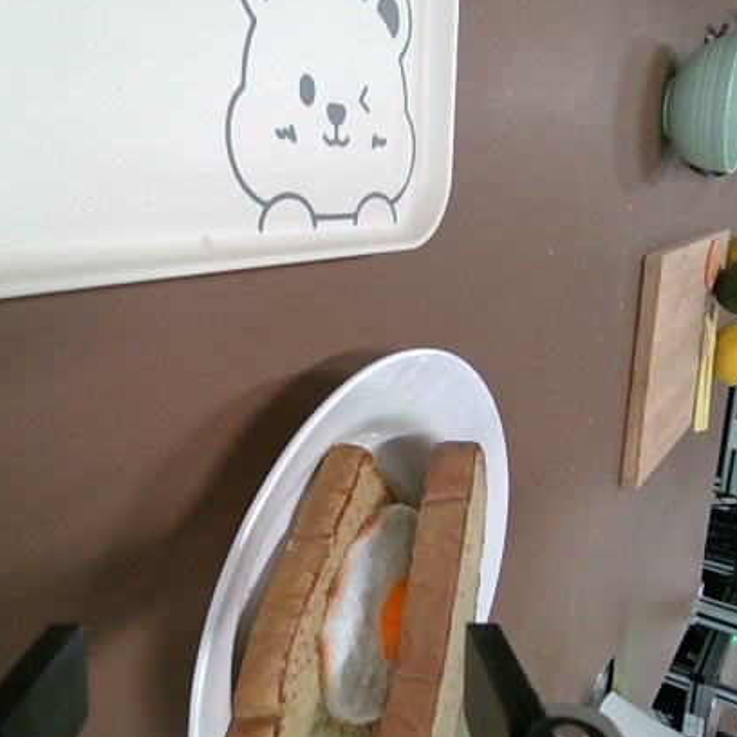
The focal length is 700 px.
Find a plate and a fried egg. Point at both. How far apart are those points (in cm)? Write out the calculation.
Plate: at (371, 396), depth: about 27.4 cm
Fried egg: at (371, 609), depth: about 27.9 cm
Difference in the image plane: about 8.5 cm
Depth difference = 27.9 - 27.4 = 0.5 cm
Distance = sqrt(difference in the image plane^2 + depth difference^2) = sqrt(8.5^2 + 0.5^2) = 8.5 cm
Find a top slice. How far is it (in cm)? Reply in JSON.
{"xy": [454, 571], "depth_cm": 25.8}
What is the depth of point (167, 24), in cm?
20.2
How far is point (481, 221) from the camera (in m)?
0.379
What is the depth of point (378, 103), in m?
0.285
